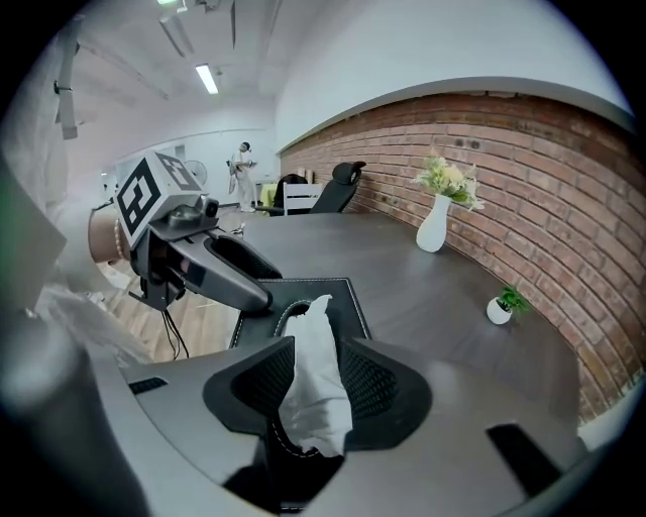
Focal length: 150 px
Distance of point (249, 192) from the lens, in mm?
Its depth is about 3338 millimeters.

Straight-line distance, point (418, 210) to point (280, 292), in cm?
Approximately 81.3 centimeters.

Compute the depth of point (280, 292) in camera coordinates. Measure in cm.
Maybe 17.1 centimeters.

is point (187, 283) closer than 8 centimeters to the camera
no

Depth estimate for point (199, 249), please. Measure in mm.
I'd estimate 106 millimeters.

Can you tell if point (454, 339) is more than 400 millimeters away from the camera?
no

